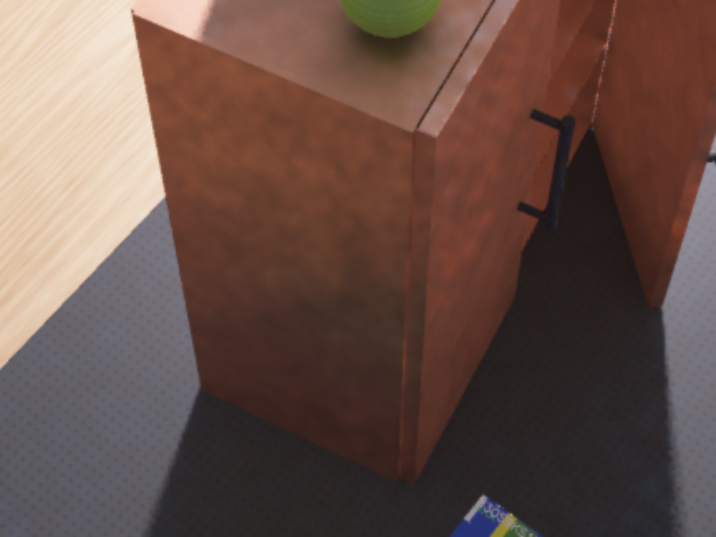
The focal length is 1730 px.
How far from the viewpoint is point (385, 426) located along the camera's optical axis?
146.7 cm

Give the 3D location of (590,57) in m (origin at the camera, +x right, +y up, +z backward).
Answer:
(0.218, 0.198, -1.611)

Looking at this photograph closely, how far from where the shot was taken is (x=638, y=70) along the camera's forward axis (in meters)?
1.53

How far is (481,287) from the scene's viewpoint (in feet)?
4.76

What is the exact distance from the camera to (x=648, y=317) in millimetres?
1637

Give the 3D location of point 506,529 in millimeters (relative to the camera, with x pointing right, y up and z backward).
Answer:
(111, -196, -1301)

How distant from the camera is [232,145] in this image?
1.20m

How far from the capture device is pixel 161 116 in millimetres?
1213

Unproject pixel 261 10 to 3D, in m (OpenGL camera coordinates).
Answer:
(-0.063, 0.167, -1.121)

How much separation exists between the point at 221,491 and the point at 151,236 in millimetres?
276

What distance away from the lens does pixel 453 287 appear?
133.1cm

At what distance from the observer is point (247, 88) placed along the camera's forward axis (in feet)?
3.69

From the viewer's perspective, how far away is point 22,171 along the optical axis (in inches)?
105.33
